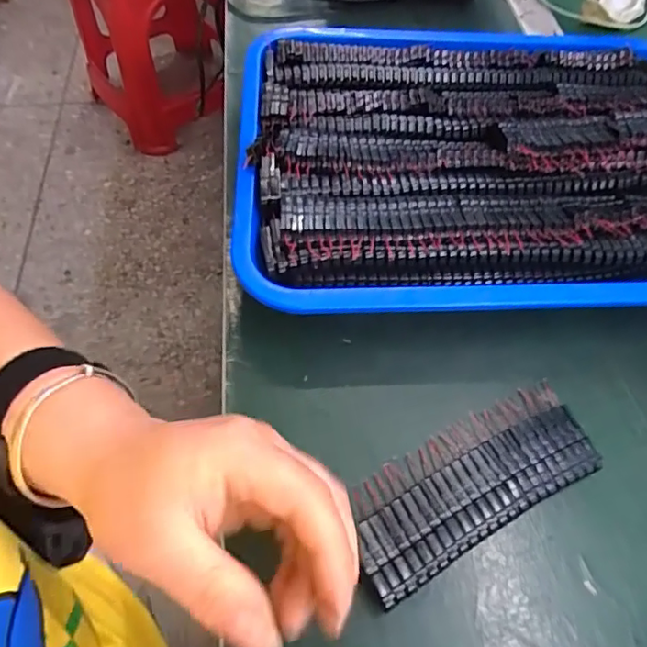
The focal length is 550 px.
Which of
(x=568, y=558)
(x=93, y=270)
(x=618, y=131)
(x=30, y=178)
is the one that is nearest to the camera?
(x=568, y=558)

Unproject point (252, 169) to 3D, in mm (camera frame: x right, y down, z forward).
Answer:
(-45, -100, 345)

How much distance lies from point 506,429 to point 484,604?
87mm

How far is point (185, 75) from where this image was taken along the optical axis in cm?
158.2

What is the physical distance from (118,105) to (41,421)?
5.025 feet

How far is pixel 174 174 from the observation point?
1.465 m

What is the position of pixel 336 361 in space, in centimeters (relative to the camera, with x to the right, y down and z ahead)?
(0.9, 2.1, 33.6)

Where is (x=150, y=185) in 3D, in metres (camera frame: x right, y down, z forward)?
(-0.452, -0.369, 1.446)

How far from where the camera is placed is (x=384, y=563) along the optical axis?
27.6 cm

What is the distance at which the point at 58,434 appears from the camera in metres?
0.260

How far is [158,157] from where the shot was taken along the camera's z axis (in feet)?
4.906

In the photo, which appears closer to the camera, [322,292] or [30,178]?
[322,292]

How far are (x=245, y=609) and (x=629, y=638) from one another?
196 millimetres

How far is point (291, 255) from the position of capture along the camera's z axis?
1.012 feet

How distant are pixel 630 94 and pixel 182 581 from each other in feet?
1.404

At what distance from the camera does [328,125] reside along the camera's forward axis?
1.205 ft

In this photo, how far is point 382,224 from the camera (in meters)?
0.314

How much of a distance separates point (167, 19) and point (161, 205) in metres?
0.671

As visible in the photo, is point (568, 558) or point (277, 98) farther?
point (277, 98)

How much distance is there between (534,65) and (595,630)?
376mm

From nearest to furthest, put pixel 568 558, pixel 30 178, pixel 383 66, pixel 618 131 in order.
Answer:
pixel 568 558, pixel 618 131, pixel 383 66, pixel 30 178

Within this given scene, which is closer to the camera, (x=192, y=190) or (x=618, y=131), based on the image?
(x=618, y=131)

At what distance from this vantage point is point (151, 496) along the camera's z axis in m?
0.224
